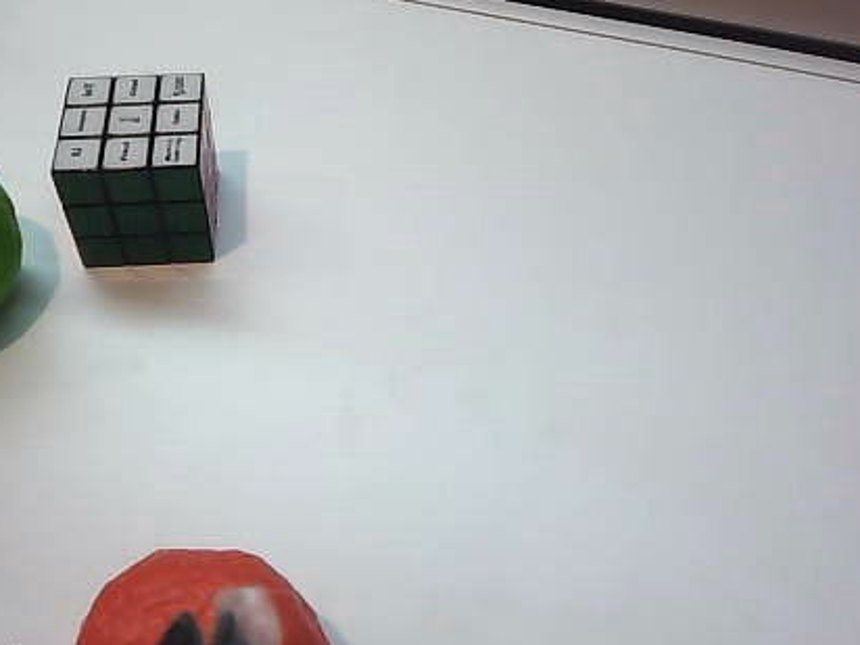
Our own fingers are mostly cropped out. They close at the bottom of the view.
> In 3D, how far are the fingertips from the orange-red wrinkled fruit? Reply in plain English.
About 16.3 centimeters straight-line.
